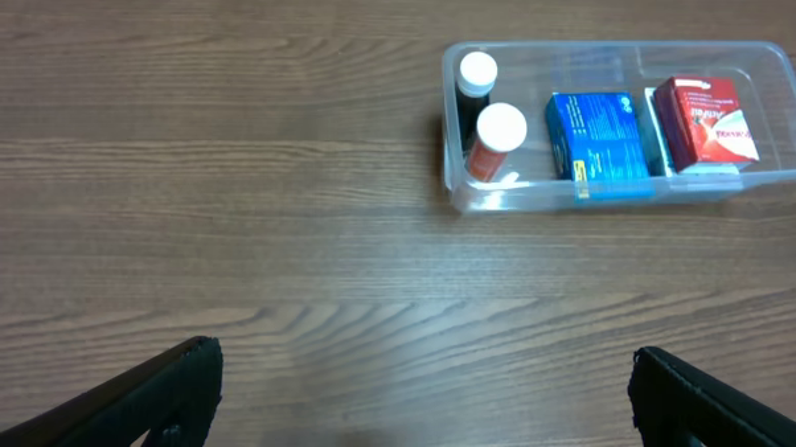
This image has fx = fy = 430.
(1) quick check: the blue box @ column 591, row 122 left or right of the tool tip
Solution: Right, that's it.
(2) For a straight-on approach to the container @ column 545, row 68, what lateral and vertical repositioning does the gripper need first, in centimetres?
Solution: Move 10.9 cm right and 1.7 cm up.
(3) How far would the fingers have to move in a straight line to touch the red box @ column 701, row 114, in centimetres?
Solution: 40.4 cm from the fingertips.
(4) If the gripper moves 20 cm in the direction it points, is it still short of the blue box @ column 591, row 122, or not? (yes/no)
Solution: Yes
(5) how much further does the gripper need to advance to be level with the container @ column 545, row 68
I need it in centimetres.
Solution: 33.8 cm forward.
